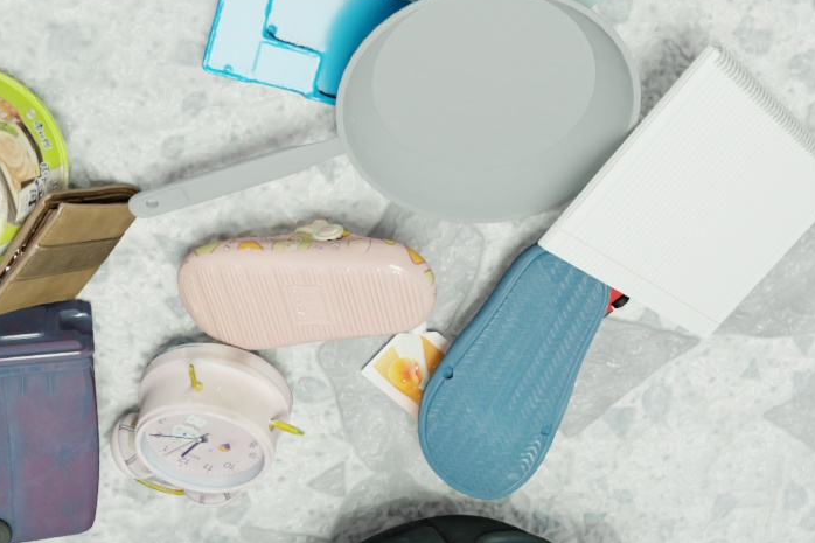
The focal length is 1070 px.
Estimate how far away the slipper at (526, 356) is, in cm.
81.9
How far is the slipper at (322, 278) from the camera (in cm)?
78.1
